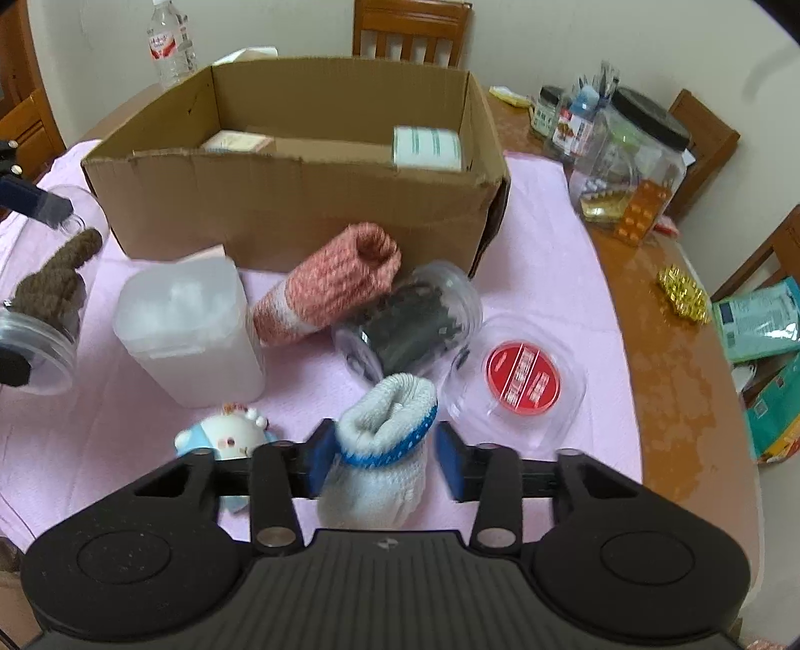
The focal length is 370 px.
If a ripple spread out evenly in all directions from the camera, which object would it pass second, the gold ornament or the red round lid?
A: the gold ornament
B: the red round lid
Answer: A
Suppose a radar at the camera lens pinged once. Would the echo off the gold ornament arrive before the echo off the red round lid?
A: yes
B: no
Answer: B
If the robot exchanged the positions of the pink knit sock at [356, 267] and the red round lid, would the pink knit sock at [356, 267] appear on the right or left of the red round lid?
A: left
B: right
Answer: B
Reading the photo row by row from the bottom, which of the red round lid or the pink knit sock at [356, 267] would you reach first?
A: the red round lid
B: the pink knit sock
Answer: A
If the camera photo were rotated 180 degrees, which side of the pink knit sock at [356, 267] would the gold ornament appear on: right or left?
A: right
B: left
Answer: B
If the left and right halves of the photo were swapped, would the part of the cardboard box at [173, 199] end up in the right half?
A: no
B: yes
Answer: B
